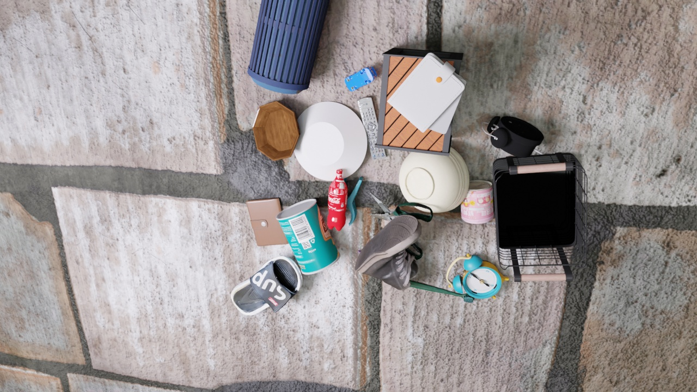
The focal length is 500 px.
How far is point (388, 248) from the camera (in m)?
1.03
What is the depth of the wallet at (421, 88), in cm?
86.8
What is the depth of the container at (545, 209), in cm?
99.3
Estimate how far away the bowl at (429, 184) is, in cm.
102.2
